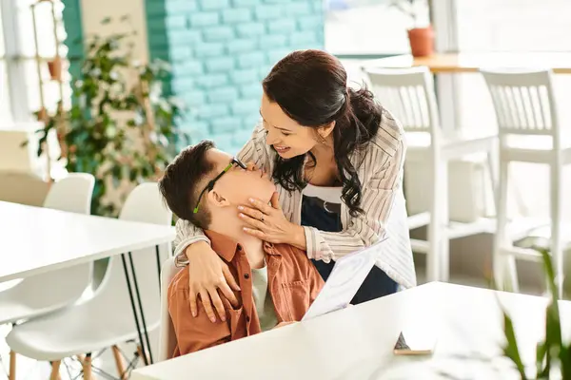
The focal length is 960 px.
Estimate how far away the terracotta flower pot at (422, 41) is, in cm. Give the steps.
Endpoints: (421, 27), (421, 57)
Physical span ≈ 14.7 cm
Span in the image = 57 − 27 = 30 px
Depth = focal length × physical span ÷ span in the image = 960 × 14.7 ÷ 30 = 470.4 cm
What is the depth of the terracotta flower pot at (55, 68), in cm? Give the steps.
Endpoints: (56, 56), (56, 80)
Physical span ≈ 14.9 cm
Span in the image = 80 − 56 = 24 px
Depth = focal length × physical span ÷ span in the image = 960 × 14.9 ÷ 24 = 596.0 cm
